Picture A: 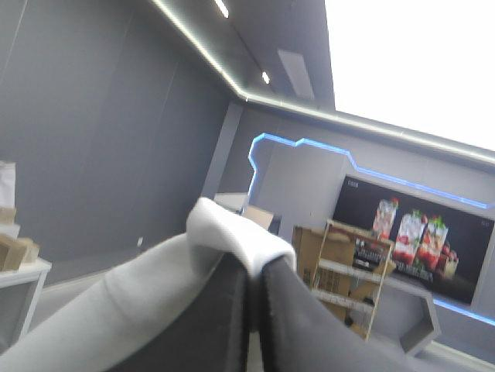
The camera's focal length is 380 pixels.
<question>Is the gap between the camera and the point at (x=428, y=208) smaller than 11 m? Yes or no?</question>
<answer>yes</answer>
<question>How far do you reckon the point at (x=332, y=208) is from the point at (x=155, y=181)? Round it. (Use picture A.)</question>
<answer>roughly 2.4 m</answer>
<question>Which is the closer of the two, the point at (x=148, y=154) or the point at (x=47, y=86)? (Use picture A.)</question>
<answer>the point at (x=47, y=86)</answer>
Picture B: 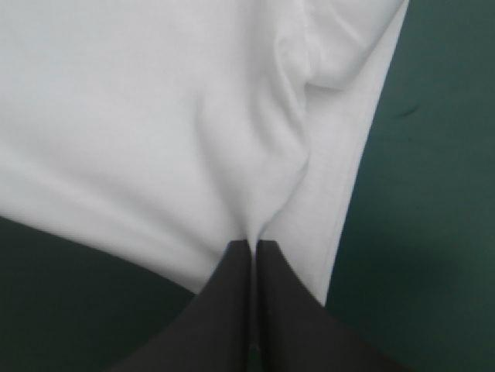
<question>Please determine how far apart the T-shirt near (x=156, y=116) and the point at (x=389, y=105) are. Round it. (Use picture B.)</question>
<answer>roughly 0.1 m</answer>
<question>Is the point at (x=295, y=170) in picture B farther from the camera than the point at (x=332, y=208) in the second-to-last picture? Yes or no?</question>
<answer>no</answer>
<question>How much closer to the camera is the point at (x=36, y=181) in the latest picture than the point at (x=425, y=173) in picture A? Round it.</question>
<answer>4.8 m</answer>
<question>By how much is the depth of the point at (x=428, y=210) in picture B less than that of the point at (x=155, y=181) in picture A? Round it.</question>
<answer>4.4 m</answer>
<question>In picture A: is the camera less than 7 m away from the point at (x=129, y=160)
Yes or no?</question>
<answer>yes</answer>
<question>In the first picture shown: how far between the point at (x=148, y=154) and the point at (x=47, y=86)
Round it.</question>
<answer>roughly 1.5 m</answer>
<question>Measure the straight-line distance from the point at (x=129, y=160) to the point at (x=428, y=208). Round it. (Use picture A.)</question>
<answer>roughly 3.6 m</answer>
